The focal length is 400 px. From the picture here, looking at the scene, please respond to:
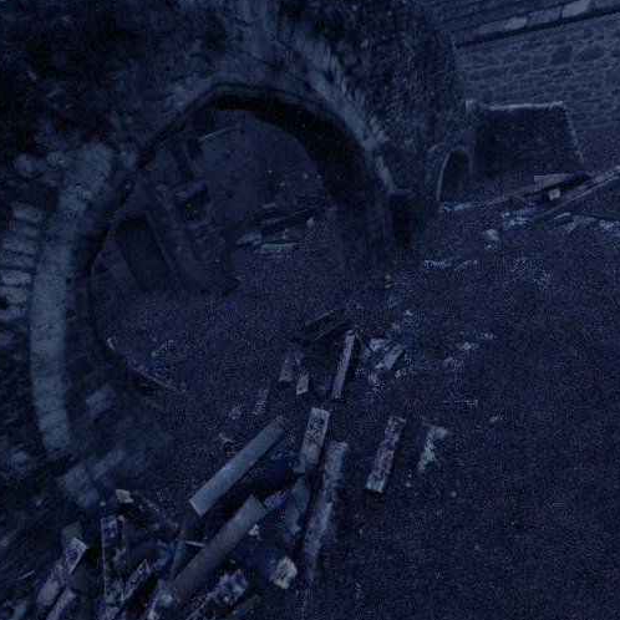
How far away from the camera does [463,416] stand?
4279 millimetres

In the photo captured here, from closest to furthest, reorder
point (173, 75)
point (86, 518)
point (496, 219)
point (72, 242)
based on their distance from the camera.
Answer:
point (72, 242) < point (173, 75) < point (86, 518) < point (496, 219)

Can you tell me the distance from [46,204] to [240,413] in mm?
3106

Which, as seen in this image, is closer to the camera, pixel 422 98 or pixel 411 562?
pixel 411 562

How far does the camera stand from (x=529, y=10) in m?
9.79

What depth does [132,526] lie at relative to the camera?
4153mm

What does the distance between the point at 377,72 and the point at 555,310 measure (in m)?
4.10

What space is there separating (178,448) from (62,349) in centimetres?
198

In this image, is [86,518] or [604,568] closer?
[604,568]

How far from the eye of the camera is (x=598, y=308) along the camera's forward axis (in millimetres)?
5178

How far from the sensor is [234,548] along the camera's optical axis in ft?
11.2

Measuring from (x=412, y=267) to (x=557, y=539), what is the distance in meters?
5.03

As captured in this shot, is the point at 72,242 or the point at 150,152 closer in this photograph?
the point at 72,242

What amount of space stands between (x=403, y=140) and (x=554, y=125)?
378cm

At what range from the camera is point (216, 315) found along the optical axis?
716 centimetres

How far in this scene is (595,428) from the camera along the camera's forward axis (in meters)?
3.82

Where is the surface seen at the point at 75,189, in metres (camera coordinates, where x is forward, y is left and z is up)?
(3.29, 1.98, 1.00)

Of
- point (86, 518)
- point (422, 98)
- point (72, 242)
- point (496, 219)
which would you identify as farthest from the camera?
point (496, 219)

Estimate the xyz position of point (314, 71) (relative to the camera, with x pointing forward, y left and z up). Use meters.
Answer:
(5.03, -0.03, 2.89)

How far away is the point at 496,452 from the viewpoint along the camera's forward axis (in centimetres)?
414

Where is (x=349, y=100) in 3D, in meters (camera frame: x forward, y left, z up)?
(5.64, -0.51, 2.84)

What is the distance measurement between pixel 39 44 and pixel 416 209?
568 centimetres

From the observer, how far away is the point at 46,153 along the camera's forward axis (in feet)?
10.1
